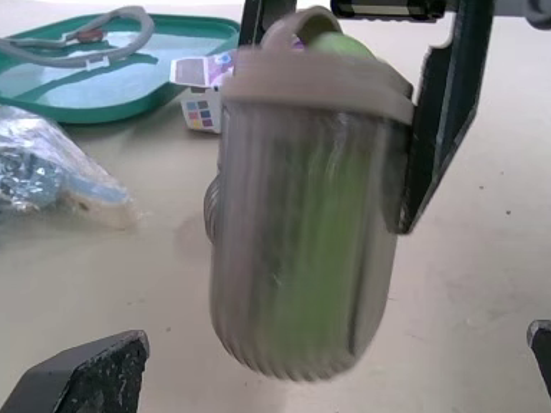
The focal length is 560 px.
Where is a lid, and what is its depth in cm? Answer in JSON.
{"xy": [274, 73], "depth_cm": 13.1}
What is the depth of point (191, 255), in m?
0.280
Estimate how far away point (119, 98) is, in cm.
40.5
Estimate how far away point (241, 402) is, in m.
0.209
